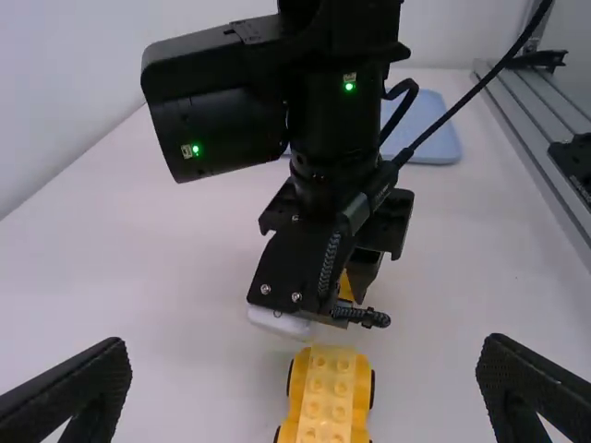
lens-to-spot at pixel (277, 330) distance (cm) = 20
closer to viewer the spot at pixel (62, 216) vs the spot at pixel (253, 305) = spot at pixel (253, 305)
the spot at pixel (62, 216)–the spot at pixel (277, 330) distance (cm) = 38
